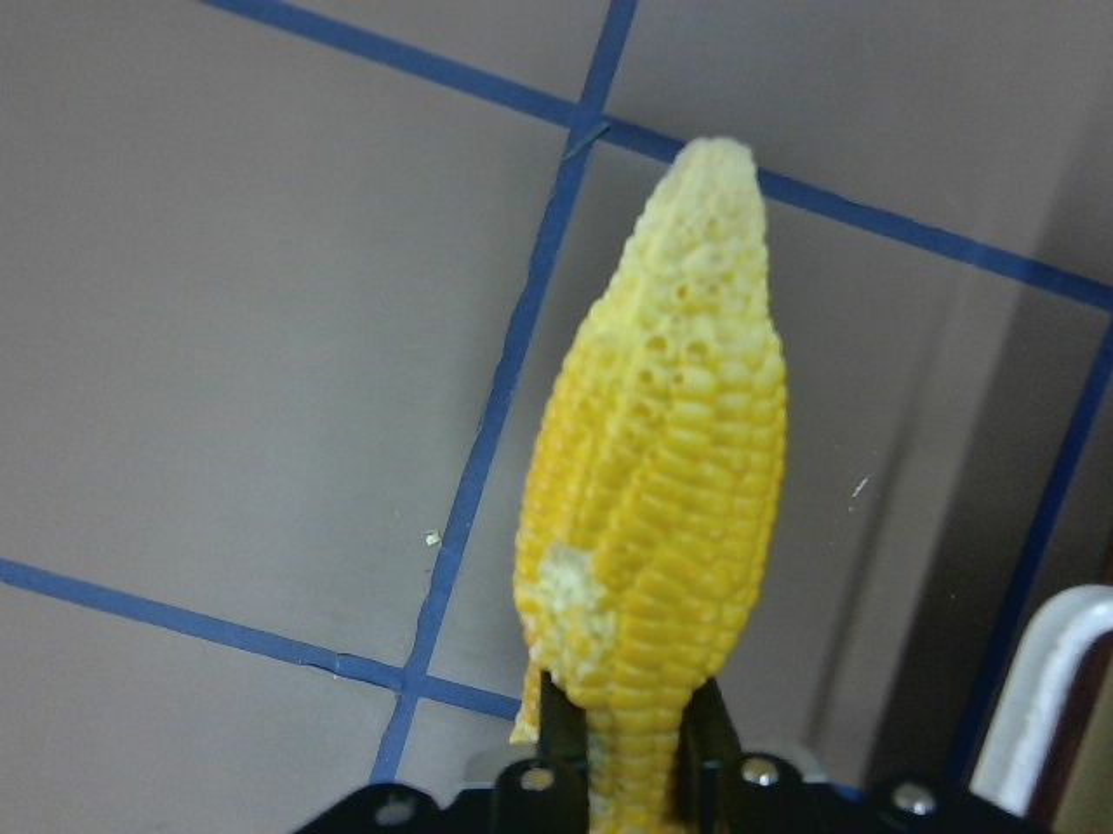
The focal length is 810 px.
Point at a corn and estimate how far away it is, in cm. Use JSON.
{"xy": [658, 452], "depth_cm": 12.5}
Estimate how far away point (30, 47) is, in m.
0.303
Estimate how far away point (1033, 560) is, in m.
0.350
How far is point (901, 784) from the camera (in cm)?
10.7
